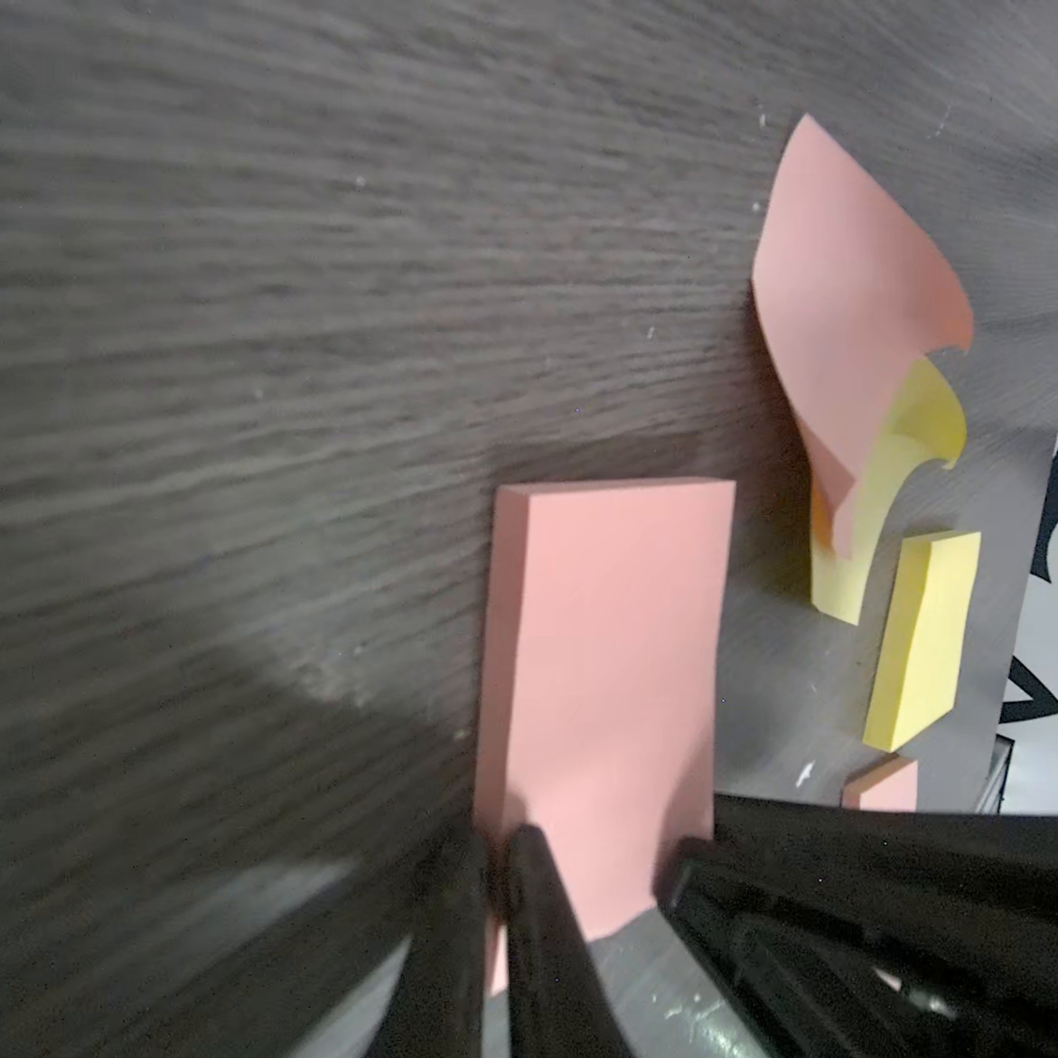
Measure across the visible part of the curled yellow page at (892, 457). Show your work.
True size: about 6.7 cm
Edges: (811, 592), (942, 376)
Size in pixels = sqrt((942 - 811)^2 + (592 - 376)^2) = 253 px
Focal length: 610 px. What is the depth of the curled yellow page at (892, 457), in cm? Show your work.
Distance = focal length * true size / size in pixels = 610 * 6.7 / 253 = 16.2 cm
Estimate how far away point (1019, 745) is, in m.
0.531
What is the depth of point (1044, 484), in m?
0.414
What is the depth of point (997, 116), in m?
0.202
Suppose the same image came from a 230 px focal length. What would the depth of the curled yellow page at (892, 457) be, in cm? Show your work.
Distance = focal length * true size / size in pixels = 230 * 6.7 / 253 = 6.1 cm
